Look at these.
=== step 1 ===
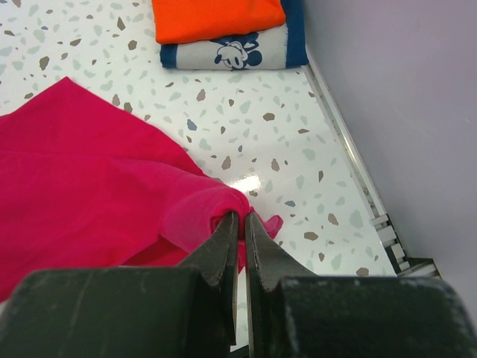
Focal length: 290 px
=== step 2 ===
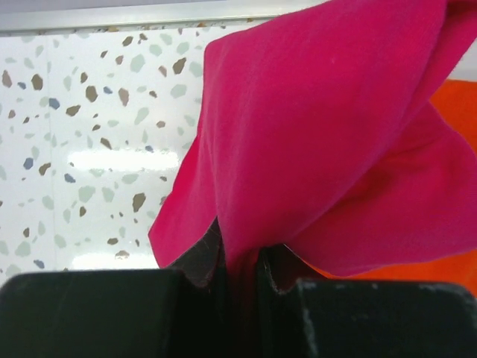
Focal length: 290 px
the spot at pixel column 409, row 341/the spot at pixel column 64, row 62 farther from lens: The spot at pixel column 64, row 62.
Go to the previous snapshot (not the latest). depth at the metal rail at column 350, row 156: 19.1 in.
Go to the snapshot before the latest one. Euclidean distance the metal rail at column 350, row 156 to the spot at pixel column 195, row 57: 11.6 in.
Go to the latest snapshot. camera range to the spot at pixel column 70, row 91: 13.6 in.
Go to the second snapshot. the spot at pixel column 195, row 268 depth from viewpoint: 3.1 in.
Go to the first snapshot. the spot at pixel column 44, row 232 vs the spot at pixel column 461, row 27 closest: The spot at pixel column 461, row 27.
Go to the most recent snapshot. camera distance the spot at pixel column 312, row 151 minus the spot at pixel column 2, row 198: -9.9 in.
